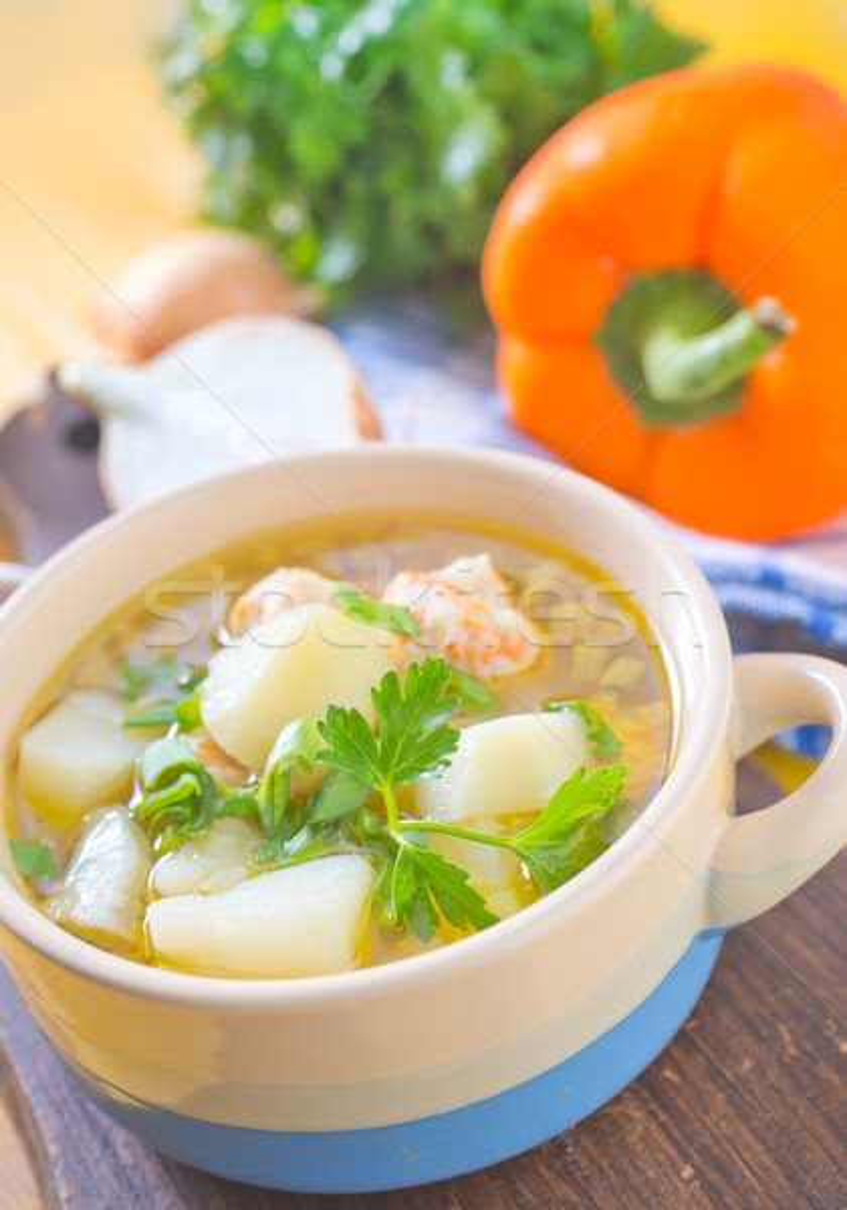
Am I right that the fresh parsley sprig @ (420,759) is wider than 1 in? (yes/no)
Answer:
Yes.
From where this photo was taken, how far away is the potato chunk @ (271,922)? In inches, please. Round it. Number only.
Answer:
11
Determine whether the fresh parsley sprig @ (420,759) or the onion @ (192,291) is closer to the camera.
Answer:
fresh parsley sprig
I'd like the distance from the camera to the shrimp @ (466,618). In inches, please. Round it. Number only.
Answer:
13
